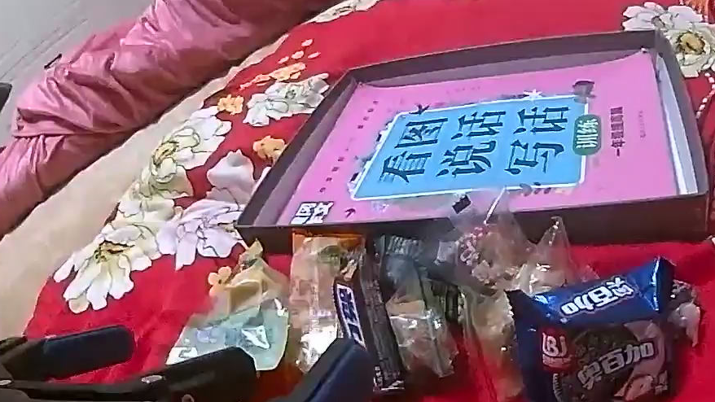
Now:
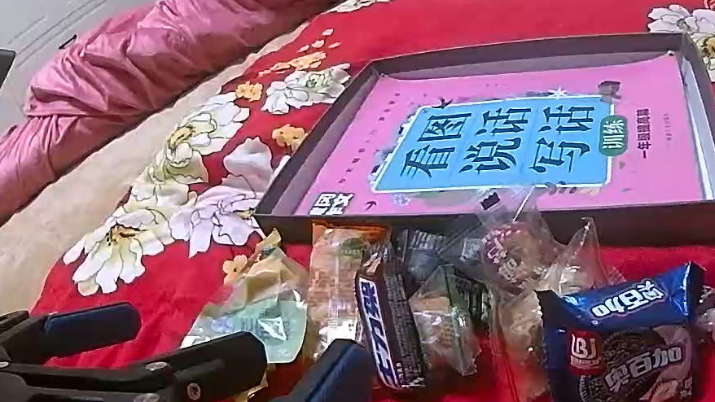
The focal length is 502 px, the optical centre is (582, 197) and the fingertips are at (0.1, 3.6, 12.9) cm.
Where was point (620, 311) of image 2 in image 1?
[589, 308]
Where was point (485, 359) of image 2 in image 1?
[462, 360]
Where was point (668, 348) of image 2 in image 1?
[639, 344]
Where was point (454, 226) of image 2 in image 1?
[429, 230]
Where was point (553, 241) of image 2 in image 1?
[526, 241]
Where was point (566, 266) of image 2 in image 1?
[536, 265]
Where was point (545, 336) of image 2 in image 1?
[517, 335]
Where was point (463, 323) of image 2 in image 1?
[439, 325]
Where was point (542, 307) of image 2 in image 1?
[513, 307]
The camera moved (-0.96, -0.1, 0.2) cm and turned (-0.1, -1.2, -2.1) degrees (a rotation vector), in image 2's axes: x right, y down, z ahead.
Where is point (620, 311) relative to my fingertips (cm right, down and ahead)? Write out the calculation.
In image 1: (589, 308)
Lens distortion: small
Without the rotation = (589, 308) rotated by (0.1, 1.2, 2.1) degrees = (595, 308)
Shift in x = 595 - 620 = -25 px
Pixels from centre = 595 - 582 = 13 px
Depth = (focal length · move right - pixels from centre · move ahead) / shift = (502 · (-0.96) - 13 · 0.2) / (-25) = (-481.92 - 2.6) / (-25) = -484.52 / (-25) = 19.4 cm
Right of the camera = (x - centre x) · depth / focal length = (620 - 582) · 19.4 / 502 = 1.5 cm
Down from the camera = (y - centre y) · depth / focal length = (311 - 197) · 19.4 / 502 = 4.4 cm
Offset = (right, down, depth) - fingertips = (1.5, 4.4, 19.4) - (0.1, 3.6, 12.9) = (1.4, 0.8, 6.5) cm
Would the fingertips close on that exact spot? no
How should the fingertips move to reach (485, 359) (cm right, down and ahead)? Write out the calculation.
In image 1: (462, 360)
Lens distortion: too large to triangulate
Depth by eye ≈ 23.4 cm
Right of the camera ≈ -4.7 cm
Down from the camera ≈ 7.9 cm
Offset = (right, down, depth) - fingertips = (-4.7, 7.9, 23.4) - (0.1, 3.6, 12.9) = (-4.8, 4.3, 10.5) cm
Would the fingertips close on that exact spot? no
